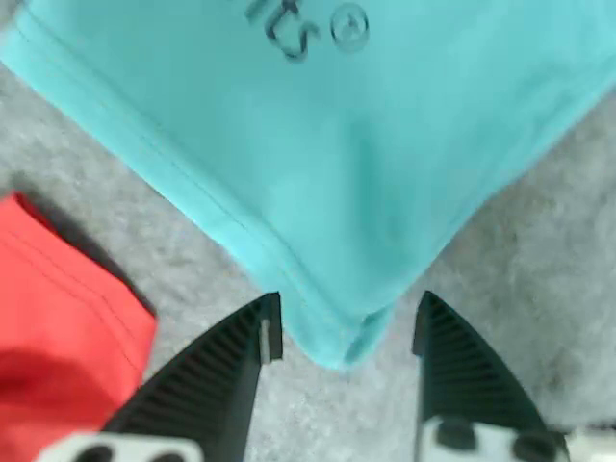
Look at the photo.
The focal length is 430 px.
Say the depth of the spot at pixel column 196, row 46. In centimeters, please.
14.4
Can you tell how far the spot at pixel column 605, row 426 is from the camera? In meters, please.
0.220
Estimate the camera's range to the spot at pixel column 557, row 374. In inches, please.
8.2
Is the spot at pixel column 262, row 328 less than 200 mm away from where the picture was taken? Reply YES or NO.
YES.
